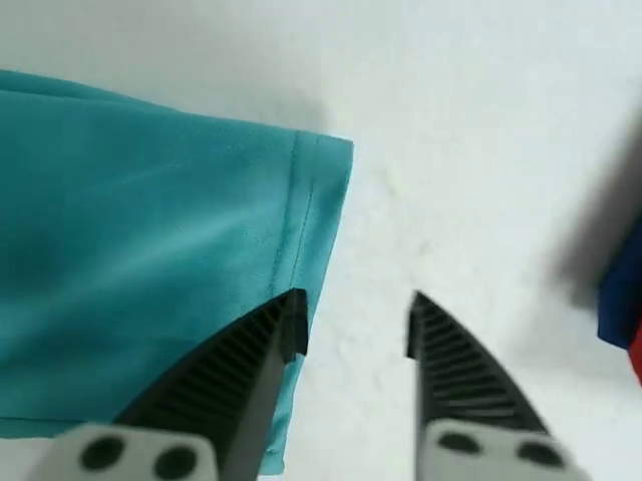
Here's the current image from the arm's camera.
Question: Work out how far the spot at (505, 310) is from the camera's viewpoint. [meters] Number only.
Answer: 0.191

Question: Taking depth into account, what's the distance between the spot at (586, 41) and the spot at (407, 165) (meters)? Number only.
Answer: 0.072

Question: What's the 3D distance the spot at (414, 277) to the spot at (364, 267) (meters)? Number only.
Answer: 0.021

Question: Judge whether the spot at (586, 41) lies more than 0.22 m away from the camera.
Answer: No.

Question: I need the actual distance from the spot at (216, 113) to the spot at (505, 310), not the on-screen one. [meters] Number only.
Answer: 0.142

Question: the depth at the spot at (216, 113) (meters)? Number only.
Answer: 0.173

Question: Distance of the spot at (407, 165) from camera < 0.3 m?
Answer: Yes.

